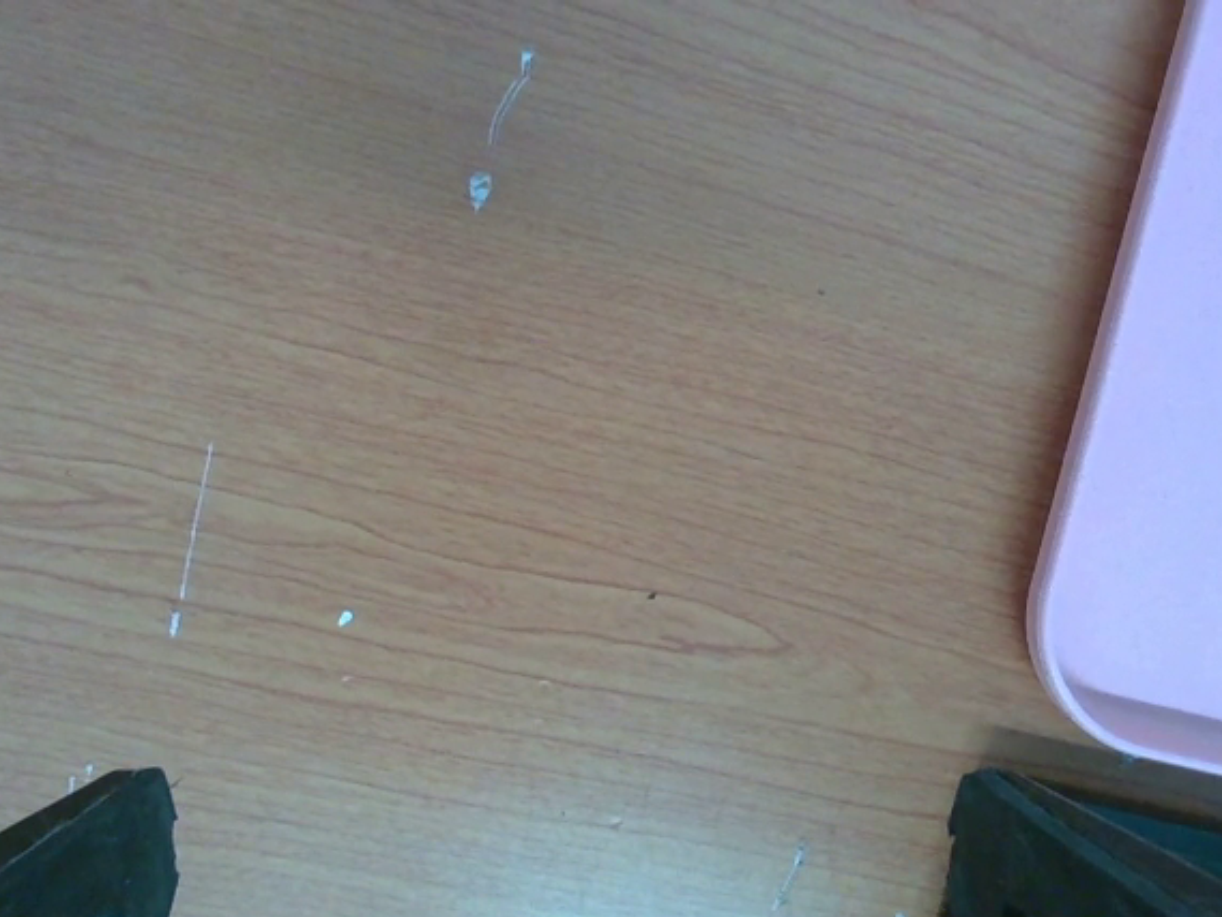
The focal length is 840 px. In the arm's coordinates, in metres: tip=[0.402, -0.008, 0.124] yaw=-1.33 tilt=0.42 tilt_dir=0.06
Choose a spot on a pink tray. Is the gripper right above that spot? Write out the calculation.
Pink tray: pixel (1139, 613)
Going straight down, the gripper lands at: (526, 652)
Gap right in the image ≈ 0.155 m
Gap up in the image ≈ 0.008 m
Image right, in the arm's axes = (cos(yaw), sin(yaw)) = (cos(-1.33), sin(-1.33)) = (0.238, -0.971)
Image up, in the arm's axes = (-sin(yaw), cos(yaw)) = (0.971, 0.238)
Move = gap right × image right + gap up × image up = 0.155 × (0.238, -0.971) + 0.008 × (0.971, 0.238) = (0.045, -0.149) m
Target = tip + move = (0.402, -0.008) + (0.045, -0.149) = (0.447, -0.157) m
Distance to move = √(0.045² + (-0.149)²) = 0.156 m
Lined up (within 0.02 m)? 0.156 ≥ 0.02, so no
